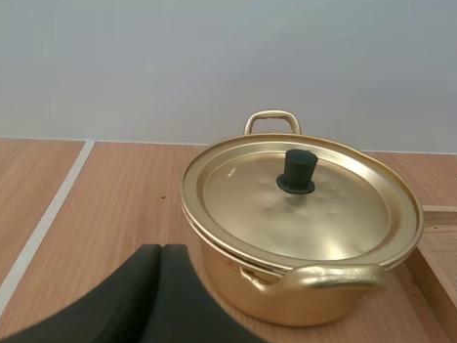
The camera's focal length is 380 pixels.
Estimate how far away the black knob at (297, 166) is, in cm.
26.8
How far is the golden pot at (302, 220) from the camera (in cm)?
26.3
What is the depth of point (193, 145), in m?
0.49
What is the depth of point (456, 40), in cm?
40.8
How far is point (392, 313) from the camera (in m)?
0.27
